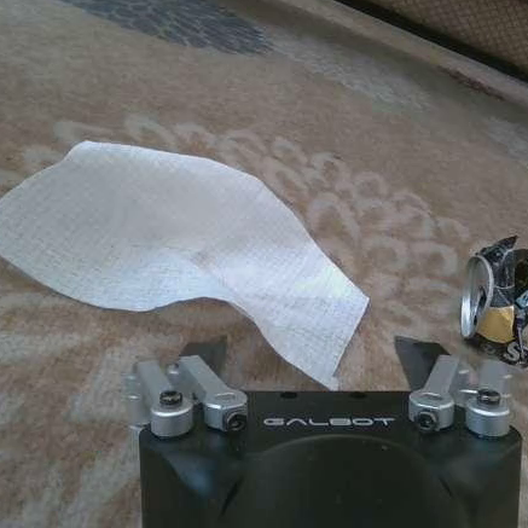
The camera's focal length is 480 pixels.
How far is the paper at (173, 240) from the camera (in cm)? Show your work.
True size ≈ 18.9 cm
Edges: (18, 186), (365, 307)
Apparent size = √((365 - 18)² + (307 - 186)²) = 367 px
Depth = focal length · true size / apparent size = 480 · 18.9 / 367 = 24.7 cm
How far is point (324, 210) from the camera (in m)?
0.367
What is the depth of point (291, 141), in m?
0.457
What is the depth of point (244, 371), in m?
0.214
